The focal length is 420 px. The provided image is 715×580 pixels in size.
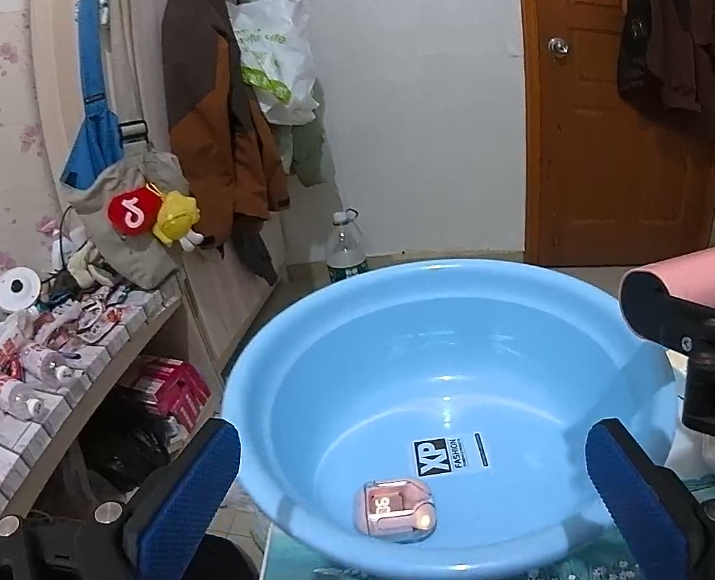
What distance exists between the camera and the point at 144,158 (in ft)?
2.748

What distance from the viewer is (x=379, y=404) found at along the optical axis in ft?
1.067

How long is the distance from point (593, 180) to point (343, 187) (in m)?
0.991

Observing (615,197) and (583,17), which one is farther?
(615,197)

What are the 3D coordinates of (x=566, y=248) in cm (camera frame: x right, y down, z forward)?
(85.0, -17.8, 156.2)

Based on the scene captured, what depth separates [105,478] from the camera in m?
0.791

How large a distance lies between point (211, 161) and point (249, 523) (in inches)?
33.14

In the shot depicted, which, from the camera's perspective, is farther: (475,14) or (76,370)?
(475,14)

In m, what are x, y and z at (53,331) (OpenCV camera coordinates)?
(-0.677, 0.083, 0.743)

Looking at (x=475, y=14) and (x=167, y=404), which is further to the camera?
(x=475, y=14)

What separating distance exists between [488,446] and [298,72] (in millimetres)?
1032

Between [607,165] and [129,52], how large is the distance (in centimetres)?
162.0

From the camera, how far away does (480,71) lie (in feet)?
4.306

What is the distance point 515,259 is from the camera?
1.633 metres

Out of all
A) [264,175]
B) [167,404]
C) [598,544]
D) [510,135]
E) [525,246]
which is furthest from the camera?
[525,246]

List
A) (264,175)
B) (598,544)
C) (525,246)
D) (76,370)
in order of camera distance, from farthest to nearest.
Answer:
(525,246), (264,175), (76,370), (598,544)

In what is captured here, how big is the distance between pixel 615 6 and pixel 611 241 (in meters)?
0.974

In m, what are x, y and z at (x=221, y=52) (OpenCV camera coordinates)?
(-0.325, -0.536, 0.811)

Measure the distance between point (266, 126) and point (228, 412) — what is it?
3.252ft

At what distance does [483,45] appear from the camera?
4.136 ft

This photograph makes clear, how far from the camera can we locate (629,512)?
0.069 meters

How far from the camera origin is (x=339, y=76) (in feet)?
4.624

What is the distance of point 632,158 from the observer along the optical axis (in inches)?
51.95
